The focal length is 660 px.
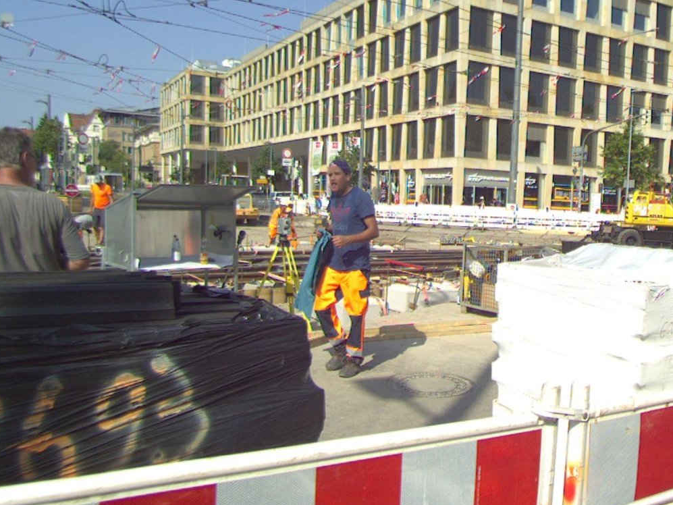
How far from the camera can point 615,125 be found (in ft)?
173

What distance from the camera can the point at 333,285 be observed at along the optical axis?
5991 mm

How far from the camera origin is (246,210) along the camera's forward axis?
127 ft

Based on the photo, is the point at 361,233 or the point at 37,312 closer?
the point at 37,312

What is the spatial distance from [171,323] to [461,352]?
4647 mm

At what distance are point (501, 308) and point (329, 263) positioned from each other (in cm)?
344

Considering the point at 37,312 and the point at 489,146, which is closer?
the point at 37,312

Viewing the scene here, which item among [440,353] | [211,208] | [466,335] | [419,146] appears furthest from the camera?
[419,146]

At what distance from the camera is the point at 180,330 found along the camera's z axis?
32.3 feet

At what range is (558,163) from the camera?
5069 centimetres

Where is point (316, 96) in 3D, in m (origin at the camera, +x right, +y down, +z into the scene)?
(-1.95, -15.90, 71.76)

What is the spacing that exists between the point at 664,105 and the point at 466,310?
54.9 meters

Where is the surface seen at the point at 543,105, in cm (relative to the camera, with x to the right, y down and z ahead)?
(1610, -1101, 4981)

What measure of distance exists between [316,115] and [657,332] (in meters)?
71.3

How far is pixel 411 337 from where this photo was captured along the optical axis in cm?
734

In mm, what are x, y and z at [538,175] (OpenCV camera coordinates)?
(15809, -5805, 50468)

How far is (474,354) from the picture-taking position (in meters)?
6.60

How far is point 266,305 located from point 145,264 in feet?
13.7

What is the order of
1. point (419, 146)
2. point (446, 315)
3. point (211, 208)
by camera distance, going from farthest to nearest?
point (419, 146) → point (211, 208) → point (446, 315)

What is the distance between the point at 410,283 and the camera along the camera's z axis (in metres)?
12.0

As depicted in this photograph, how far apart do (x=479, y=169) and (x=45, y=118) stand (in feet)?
124

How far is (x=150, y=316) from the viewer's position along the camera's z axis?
9525 mm

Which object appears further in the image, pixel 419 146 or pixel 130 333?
pixel 419 146
